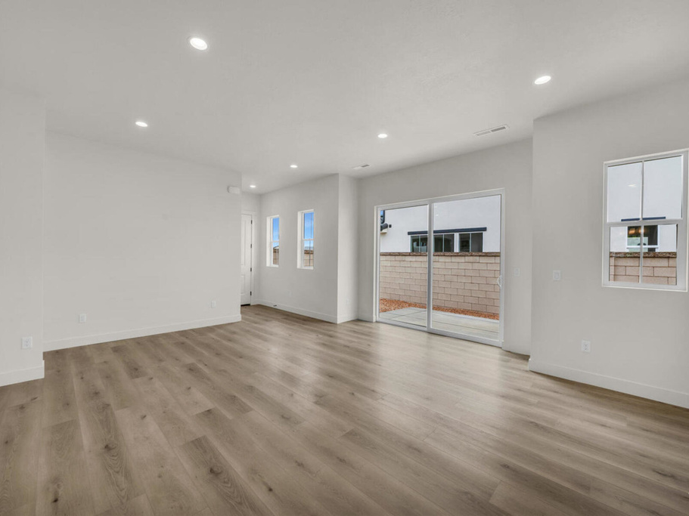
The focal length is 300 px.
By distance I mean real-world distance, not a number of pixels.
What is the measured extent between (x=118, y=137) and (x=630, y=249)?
20.2ft

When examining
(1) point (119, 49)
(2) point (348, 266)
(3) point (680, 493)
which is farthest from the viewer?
(2) point (348, 266)

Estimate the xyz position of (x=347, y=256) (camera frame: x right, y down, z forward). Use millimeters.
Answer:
(42, -35, 5899)

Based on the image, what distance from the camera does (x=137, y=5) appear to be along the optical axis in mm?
1848

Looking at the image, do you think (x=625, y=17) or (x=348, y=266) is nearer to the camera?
(x=625, y=17)

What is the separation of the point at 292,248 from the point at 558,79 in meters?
5.18

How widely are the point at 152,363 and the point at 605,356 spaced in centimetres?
483

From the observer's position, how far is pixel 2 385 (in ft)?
9.08

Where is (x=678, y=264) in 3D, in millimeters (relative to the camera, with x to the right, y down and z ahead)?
(2932, 58, 2741)

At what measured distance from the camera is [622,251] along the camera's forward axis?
3.03m

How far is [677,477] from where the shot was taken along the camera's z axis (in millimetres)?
1823

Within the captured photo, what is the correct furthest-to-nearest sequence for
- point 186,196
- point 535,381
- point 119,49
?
point 186,196, point 535,381, point 119,49

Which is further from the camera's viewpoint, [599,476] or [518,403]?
[518,403]

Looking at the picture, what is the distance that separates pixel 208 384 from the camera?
2917mm

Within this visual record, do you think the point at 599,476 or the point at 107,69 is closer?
the point at 599,476

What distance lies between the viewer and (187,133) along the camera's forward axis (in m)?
3.84

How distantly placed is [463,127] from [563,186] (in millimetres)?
1264

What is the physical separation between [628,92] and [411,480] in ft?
12.5

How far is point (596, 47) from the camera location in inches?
89.0

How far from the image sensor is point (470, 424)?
2.33 meters

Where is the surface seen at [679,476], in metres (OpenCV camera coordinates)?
(1.96, 1.28, 1.83)

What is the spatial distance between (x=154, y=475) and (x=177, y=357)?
7.24ft

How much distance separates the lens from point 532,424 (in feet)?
7.76
